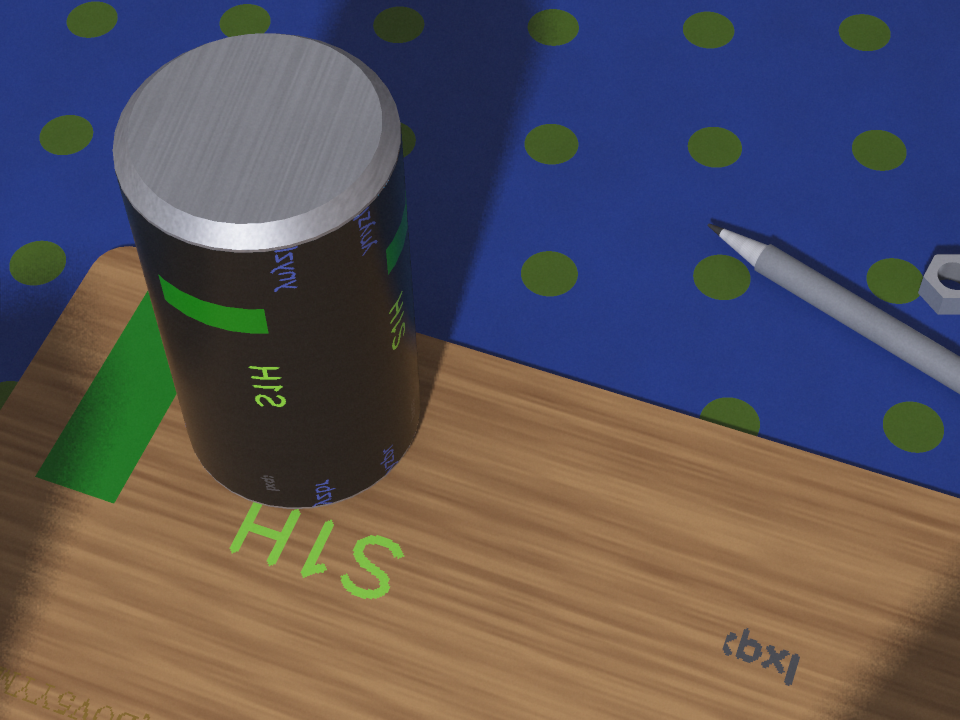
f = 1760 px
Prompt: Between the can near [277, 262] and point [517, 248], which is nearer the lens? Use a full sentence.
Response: Of point [517, 248] and the can near [277, 262], the one in front from the camera's view is the can near [277, 262].

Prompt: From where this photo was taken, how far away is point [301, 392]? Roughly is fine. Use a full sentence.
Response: The range from the camera to point [301, 392] is 17 inches.

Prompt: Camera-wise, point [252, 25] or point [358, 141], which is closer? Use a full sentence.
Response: Of point [252, 25] and point [358, 141], the camera is closer to point [358, 141].

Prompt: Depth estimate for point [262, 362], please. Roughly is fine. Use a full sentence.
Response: The depth of point [262, 362] is 17 inches.

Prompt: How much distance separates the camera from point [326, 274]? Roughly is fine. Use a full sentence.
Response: From the viewpoint of this photo, point [326, 274] is 16 inches away.

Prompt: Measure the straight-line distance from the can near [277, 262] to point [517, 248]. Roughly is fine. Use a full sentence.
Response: The can near [277, 262] and point [517, 248] sit about 6 inches from each other.

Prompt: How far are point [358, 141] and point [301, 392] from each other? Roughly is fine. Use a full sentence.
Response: The distance separating point [358, 141] and point [301, 392] is roughly 3 inches.

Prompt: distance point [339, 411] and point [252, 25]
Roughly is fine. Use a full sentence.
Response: Measured point to point, point [339, 411] and point [252, 25] are 8 inches apart.

